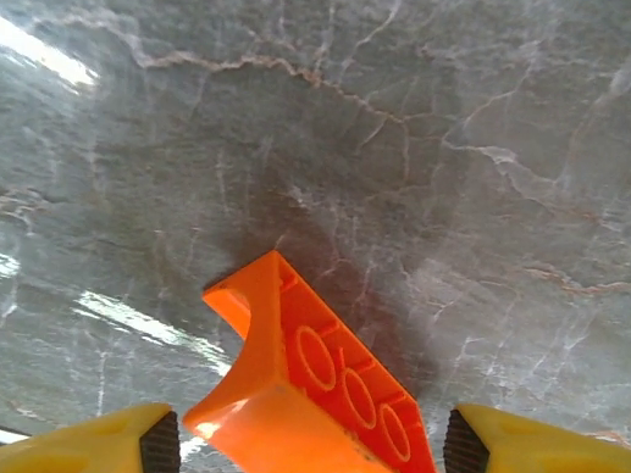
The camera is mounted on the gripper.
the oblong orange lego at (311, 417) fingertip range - 0.8 in
